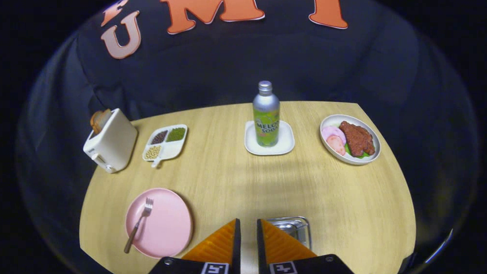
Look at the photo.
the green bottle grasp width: 6 cm
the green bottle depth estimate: 32 cm
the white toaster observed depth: 41 cm
